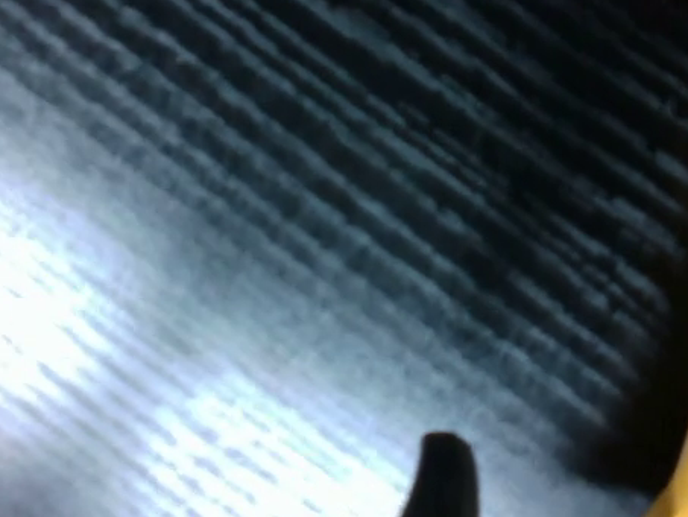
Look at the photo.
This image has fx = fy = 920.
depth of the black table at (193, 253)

Roughly 6 inches

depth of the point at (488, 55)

Roughly 6 inches

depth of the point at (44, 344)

Roughly 6 inches

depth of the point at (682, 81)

Roughly 5 inches

